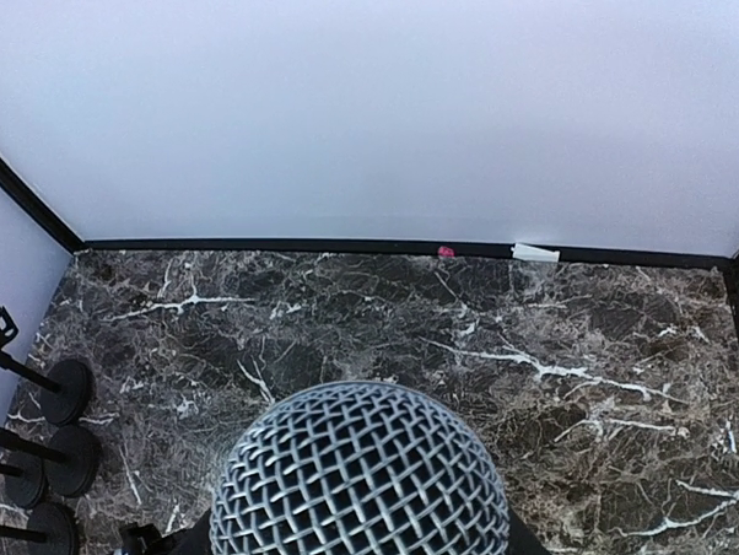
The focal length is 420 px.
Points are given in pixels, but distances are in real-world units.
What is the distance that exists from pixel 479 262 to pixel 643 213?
0.733ft

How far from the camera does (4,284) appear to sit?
57.2cm

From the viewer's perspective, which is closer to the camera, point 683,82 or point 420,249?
point 683,82

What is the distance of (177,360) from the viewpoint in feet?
1.705

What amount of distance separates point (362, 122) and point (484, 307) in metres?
0.252

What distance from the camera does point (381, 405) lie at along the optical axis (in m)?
0.078

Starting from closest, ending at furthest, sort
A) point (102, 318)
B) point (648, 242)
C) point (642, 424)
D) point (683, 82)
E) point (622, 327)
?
point (683, 82)
point (642, 424)
point (622, 327)
point (648, 242)
point (102, 318)

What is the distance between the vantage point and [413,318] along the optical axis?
1.624ft

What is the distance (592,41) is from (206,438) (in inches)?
22.81

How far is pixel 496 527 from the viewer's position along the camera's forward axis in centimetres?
6.7

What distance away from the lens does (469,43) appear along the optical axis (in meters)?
0.321

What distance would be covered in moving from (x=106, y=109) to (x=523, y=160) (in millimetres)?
504

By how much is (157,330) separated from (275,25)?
1.439 feet

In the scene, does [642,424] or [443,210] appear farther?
[443,210]

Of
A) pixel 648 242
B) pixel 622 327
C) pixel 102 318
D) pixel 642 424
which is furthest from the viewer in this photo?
pixel 102 318

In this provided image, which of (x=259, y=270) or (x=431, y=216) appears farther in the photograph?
(x=259, y=270)

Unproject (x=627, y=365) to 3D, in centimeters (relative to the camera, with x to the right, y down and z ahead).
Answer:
(29.6, 9.9, 41.3)

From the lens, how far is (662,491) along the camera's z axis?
1.084 ft

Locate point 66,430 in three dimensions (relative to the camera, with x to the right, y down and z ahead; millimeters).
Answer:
(-436, 220, 471)

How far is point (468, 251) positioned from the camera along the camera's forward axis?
0.541m

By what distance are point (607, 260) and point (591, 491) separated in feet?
0.940

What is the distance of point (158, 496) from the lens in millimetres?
422

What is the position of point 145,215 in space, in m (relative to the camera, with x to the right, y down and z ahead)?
(-0.368, -0.103, 0.621)
